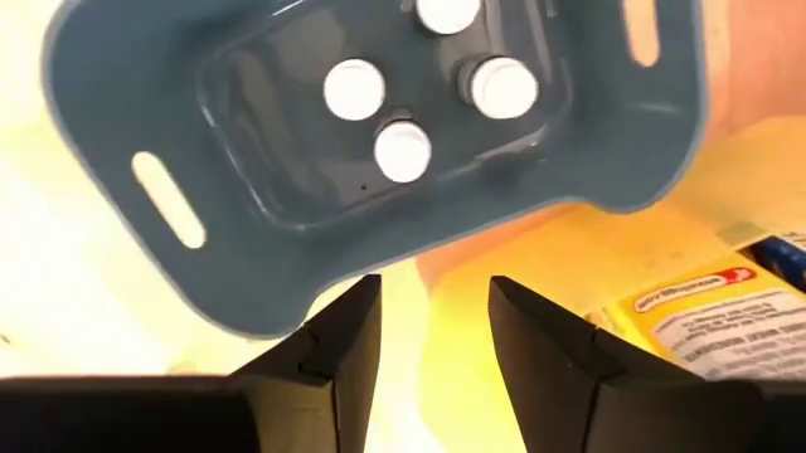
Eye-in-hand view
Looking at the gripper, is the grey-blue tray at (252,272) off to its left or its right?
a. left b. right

a. left

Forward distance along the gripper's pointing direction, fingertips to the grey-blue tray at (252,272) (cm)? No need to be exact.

4cm

